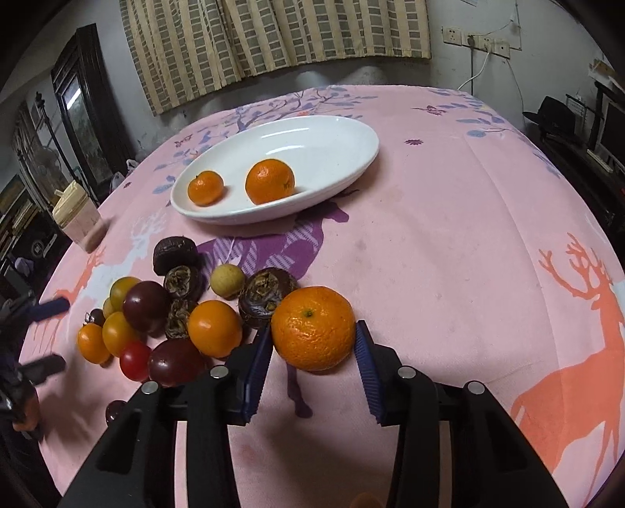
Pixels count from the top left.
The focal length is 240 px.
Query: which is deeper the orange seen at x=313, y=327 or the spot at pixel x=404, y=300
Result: spot at pixel x=404, y=300
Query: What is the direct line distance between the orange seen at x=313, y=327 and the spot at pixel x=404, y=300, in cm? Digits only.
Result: 6.7
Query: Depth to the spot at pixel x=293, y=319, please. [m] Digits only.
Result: 0.110
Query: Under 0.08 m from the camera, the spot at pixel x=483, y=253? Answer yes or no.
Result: no
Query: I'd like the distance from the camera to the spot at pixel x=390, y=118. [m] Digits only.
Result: 0.346
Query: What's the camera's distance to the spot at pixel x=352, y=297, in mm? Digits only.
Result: 153
